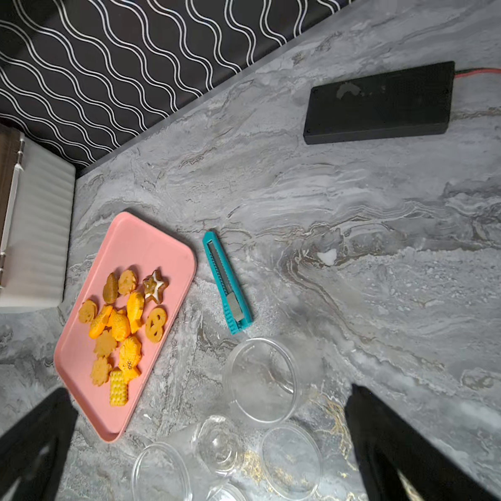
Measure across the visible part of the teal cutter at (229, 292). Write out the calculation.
Actual size ≈ 14.1 cm
Edges: (207, 232), (243, 329)
Size in the image = √((243 − 207)² + (329 − 232)²) = 103 px
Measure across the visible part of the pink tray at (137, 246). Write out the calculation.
Actual size ≈ 30.9 cm
Edges: (81, 409), (161, 232)
Size in the image = √((161 − 81)² + (409 − 232)²) = 194 px
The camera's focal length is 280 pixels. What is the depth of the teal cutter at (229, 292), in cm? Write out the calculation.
Depth = focal length × actual size / size in the image = 280 × 14.1 / 103 = 38.3 cm
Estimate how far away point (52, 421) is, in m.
0.08
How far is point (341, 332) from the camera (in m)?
0.31
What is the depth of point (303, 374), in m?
0.32
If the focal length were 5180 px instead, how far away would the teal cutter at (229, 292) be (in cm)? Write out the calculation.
Depth = focal length × actual size / size in the image = 5180 × 14.1 / 103 = 709.1 cm
